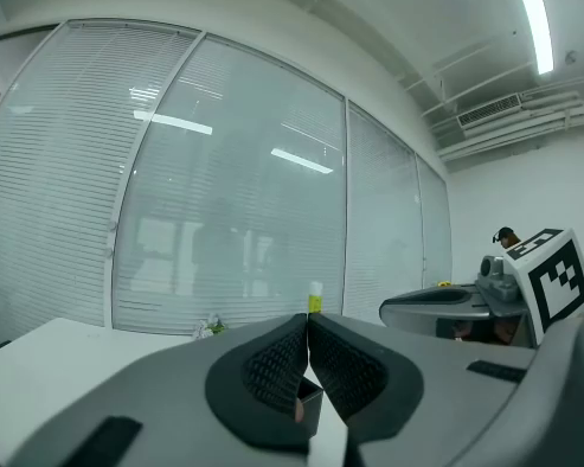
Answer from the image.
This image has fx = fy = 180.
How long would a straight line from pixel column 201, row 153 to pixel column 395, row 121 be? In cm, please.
187.7 centimeters
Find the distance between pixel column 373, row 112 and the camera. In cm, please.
133.7 centimeters
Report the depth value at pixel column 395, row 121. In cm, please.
151.8 centimeters
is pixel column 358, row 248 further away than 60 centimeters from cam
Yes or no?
Yes
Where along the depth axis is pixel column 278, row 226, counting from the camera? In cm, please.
82.0 centimeters
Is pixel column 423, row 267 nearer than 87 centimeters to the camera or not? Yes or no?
No
